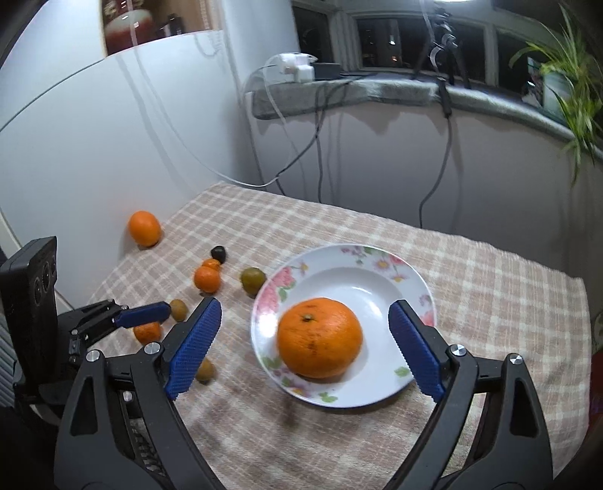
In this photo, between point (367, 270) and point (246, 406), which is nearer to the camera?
point (246, 406)

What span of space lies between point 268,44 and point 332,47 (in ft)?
1.816

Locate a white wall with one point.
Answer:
(94,150)

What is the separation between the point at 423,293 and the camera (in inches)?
8.12

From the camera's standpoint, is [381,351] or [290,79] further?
[290,79]

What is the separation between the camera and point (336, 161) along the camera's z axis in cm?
51.2

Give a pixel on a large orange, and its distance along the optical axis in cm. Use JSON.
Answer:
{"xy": [319, 337], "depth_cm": 16.2}

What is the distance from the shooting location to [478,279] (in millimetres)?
232

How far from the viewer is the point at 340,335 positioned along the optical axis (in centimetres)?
16.4

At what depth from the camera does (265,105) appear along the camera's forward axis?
491mm

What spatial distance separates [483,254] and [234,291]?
0.351 meters

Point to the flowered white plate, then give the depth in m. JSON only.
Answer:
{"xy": [339, 250], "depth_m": 0.271}

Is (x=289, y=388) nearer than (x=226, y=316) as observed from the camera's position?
Yes

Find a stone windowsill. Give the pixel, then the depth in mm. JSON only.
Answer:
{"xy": [377, 92], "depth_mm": 341}

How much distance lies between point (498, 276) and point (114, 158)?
0.664 m

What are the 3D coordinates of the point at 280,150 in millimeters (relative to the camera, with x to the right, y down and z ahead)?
(-61, -230, 579)

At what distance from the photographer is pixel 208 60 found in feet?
1.309

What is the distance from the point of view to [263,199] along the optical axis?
43.7 cm

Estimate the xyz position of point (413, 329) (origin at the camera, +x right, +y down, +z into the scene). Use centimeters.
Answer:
(4.6, 3.8, 8.4)

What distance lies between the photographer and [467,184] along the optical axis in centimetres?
36.0

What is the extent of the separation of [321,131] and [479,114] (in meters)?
0.338
